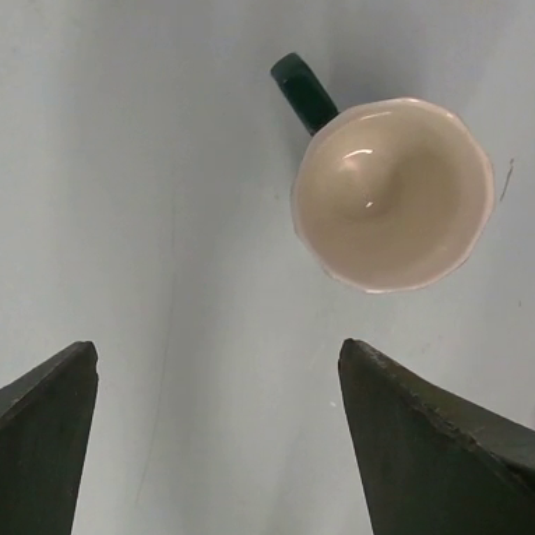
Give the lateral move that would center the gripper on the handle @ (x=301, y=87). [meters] I'd say 0.04m right.
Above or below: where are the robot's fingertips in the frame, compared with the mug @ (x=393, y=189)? The robot's fingertips appear below the mug @ (x=393, y=189) in the frame.
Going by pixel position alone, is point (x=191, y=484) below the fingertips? Yes.
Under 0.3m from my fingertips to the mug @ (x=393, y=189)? Yes.
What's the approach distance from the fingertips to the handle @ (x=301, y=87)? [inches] 5in forward.
